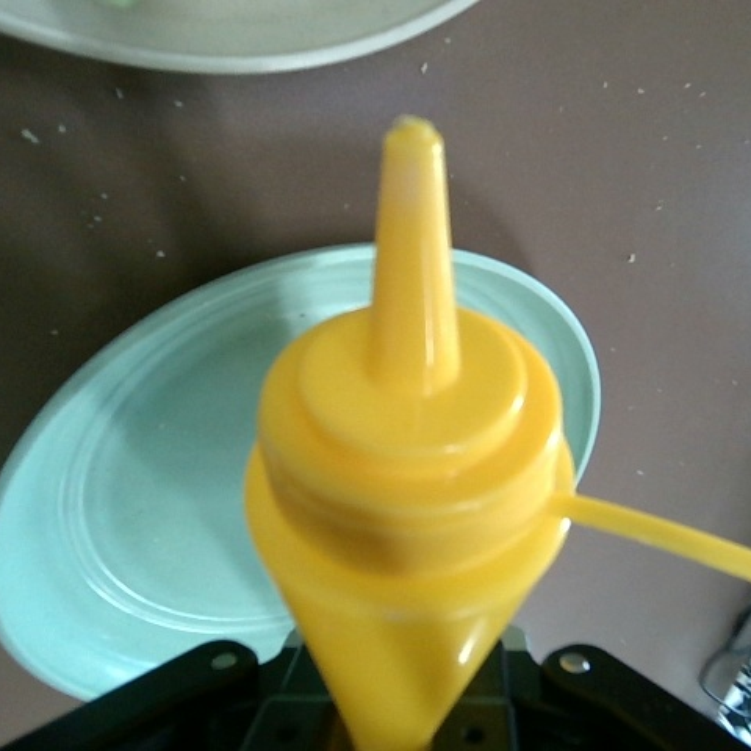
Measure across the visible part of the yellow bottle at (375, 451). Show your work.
Actual size: about 6.7 cm
Endpoints: (247, 513), (548, 369)
Size in the image = sqrt((548 - 247)^2 + (513 - 369)^2) = 334 px
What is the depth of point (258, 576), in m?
0.226
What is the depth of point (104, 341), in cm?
15.3
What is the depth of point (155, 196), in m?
0.140
